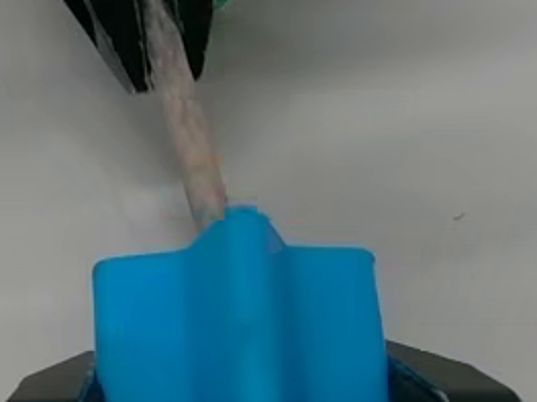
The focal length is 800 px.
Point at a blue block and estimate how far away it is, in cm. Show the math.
Pixel: (237, 339)
Edge pixels: (101, 381), (384, 357)
Apparent span = sqrt((384 - 101)**2 + (381 - 357)**2) = 284 px
Real span ~ 2.9 cm
Depth = focal length * real span / apparent span = 800 * 2.9 / 284 = 8.2 cm
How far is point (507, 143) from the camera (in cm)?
11.8
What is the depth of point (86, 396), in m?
0.079
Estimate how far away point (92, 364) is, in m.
0.089
